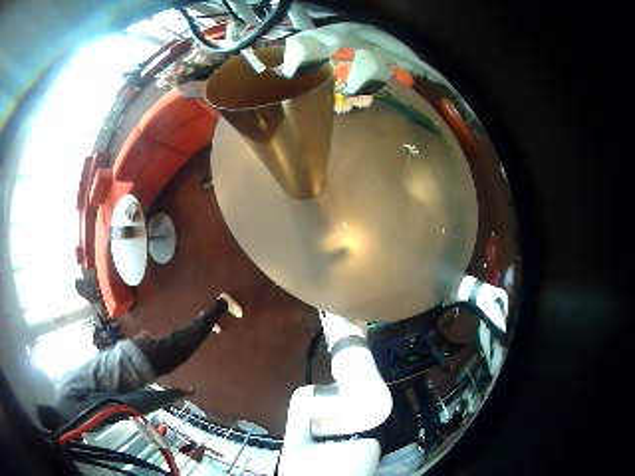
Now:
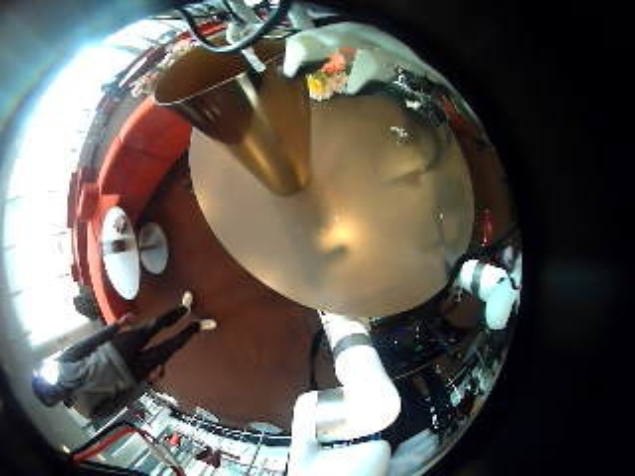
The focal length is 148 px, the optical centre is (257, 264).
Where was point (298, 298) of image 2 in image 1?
[302, 296]
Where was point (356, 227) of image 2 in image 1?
[363, 234]
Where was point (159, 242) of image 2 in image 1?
[168, 233]
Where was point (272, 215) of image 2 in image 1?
[286, 215]
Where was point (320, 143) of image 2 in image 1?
[336, 153]
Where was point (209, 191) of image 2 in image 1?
[228, 187]
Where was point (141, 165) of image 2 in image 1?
[158, 156]
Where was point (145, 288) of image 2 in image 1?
[150, 276]
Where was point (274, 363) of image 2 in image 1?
[269, 364]
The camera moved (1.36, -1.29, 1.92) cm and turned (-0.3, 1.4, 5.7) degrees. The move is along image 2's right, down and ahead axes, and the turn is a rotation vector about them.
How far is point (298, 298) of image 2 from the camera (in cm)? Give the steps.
In image 1: (302, 296)
Lens distortion: small
Corrected for the turn = (302, 296) rotated by (0.3, -1.4, -5.7) degrees = (301, 291)
Shift in y = 291 - 298 = -7 px, too small to triangulate
Estimated depth: about 33.9 cm
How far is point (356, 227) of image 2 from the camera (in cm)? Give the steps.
In image 1: (363, 234)
Lens distortion: too large to triangulate
Estimated depth: about 26.9 cm
